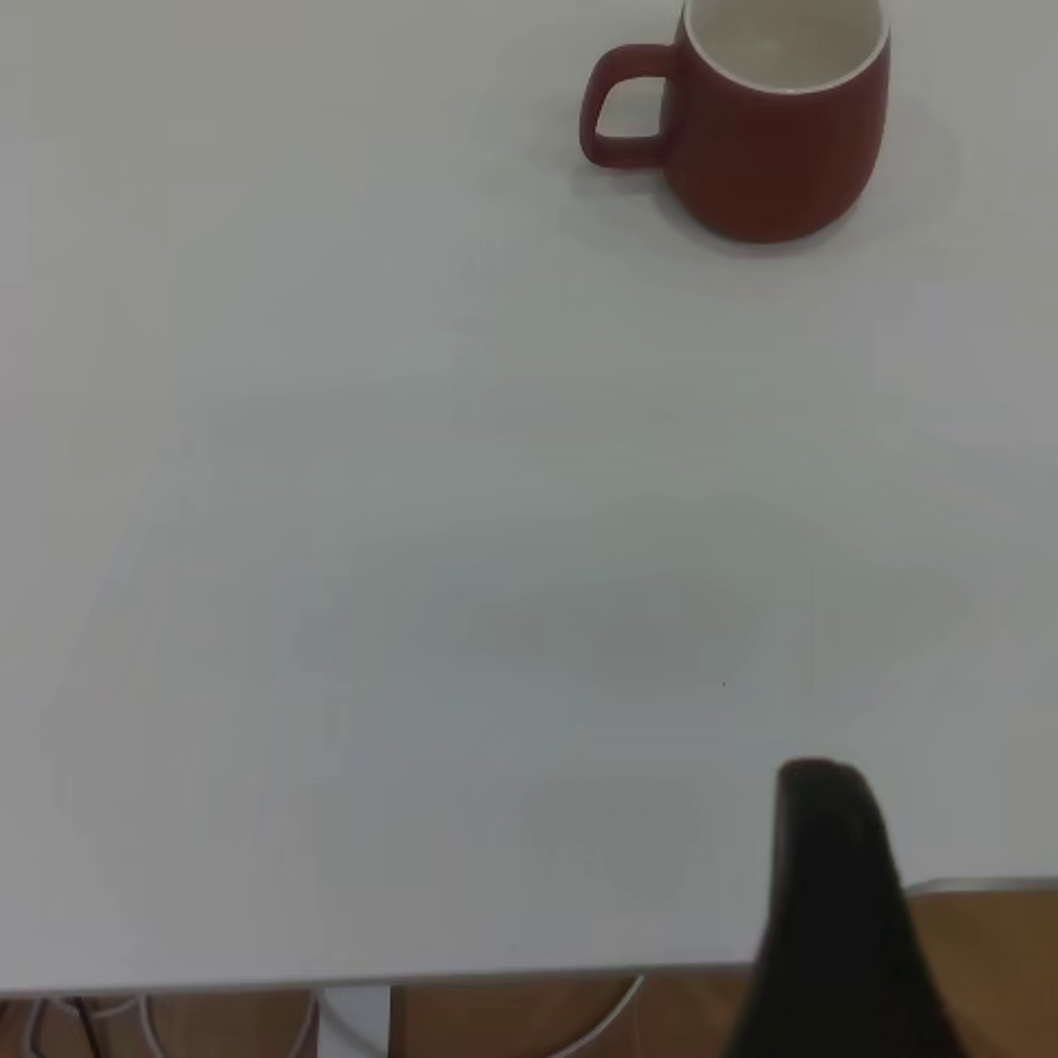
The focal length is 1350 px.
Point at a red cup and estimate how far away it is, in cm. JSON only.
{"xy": [765, 144], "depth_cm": 50.5}
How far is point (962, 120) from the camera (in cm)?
59.7
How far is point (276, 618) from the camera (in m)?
0.489
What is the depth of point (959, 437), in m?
0.526
